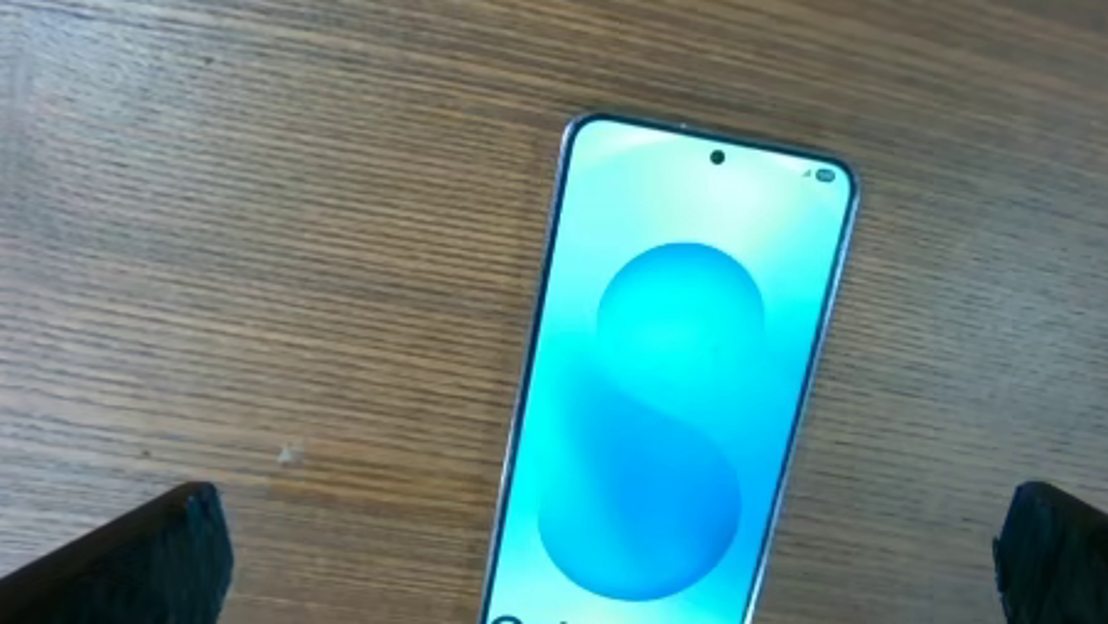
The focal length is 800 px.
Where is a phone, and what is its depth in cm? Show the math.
Pixel: (703, 219)
Opposite edges: (521, 386), (794, 436)
Span in pixels = √((794 - 521)² + (436 - 386)²) = 278 px
True span ≈ 7.0 cm
Depth = focal length · true span / span in pixels = 800 · 7.0 / 278 = 20.1 cm
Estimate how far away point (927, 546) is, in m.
0.222
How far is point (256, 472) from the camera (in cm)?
19.5
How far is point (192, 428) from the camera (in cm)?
19.1
